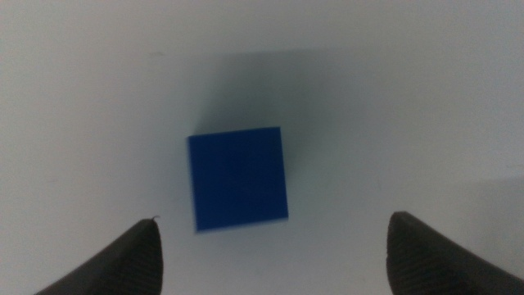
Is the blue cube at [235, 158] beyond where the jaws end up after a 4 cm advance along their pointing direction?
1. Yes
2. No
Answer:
1. Yes
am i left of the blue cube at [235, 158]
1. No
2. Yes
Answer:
1. No
